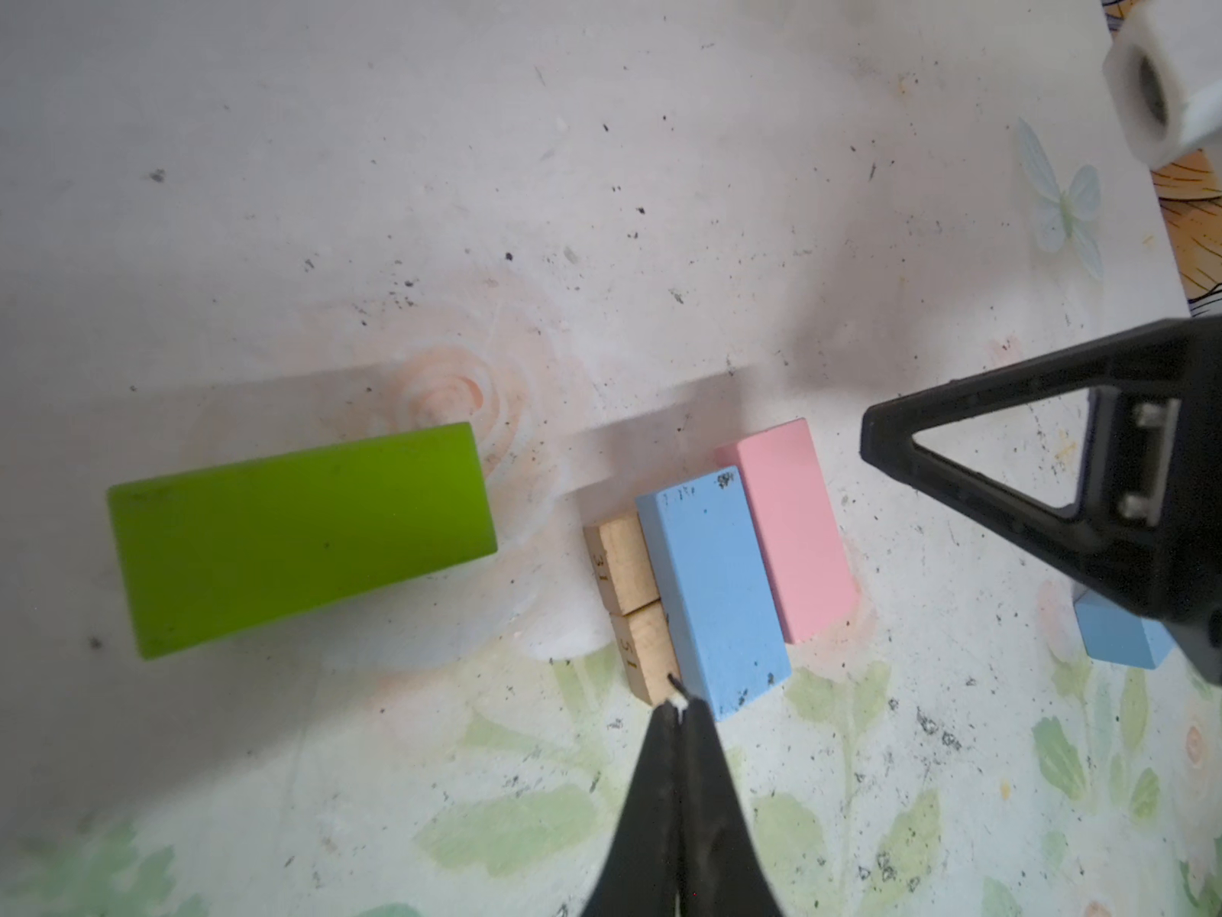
1. If this photo were flipped left-to-right, would the green brick at (x=245, y=542) be to the left or right of the pink brick at (x=816, y=594)?
Right
2. Claim one: the green brick at (x=245, y=542) sits left of the pink brick at (x=816, y=594). Claim two: the green brick at (x=245, y=542) sits right of the pink brick at (x=816, y=594). Which claim is false, the second claim or the first claim?
The second claim
3. Raising the minimum range of a depth filter until one of the green brick at (x=245, y=542) or the light blue brick at (x=698, y=529) is dropped, which goes first?
The green brick
4. A time-of-flight sensor at the camera times light round trips. Which gives the shorter round trip: the green brick at (x=245, y=542) or the pink brick at (x=816, y=594)?
The green brick
